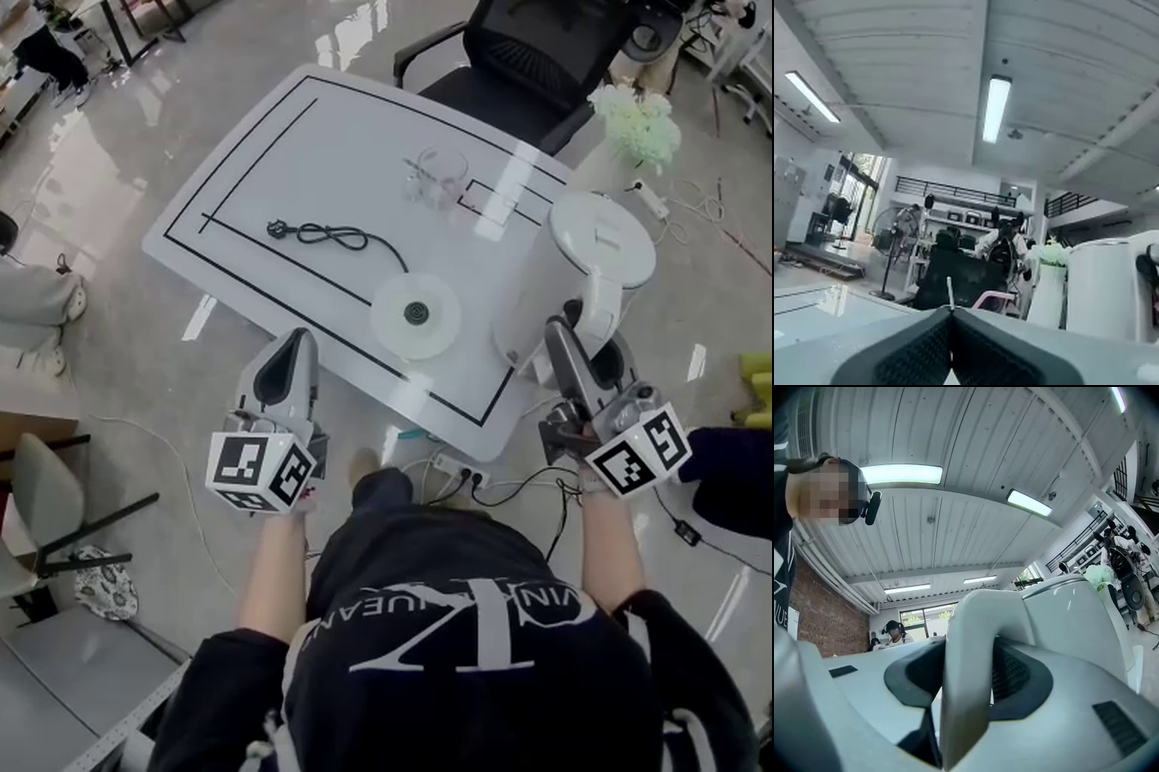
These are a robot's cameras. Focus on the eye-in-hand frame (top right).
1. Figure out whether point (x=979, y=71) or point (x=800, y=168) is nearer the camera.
point (x=979, y=71)
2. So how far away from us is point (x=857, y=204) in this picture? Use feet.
14.5 feet
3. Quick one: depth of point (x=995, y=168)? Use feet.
13.9 feet
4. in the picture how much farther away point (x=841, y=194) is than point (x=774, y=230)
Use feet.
3.9 feet
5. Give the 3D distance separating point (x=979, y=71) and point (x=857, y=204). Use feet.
12.9 feet
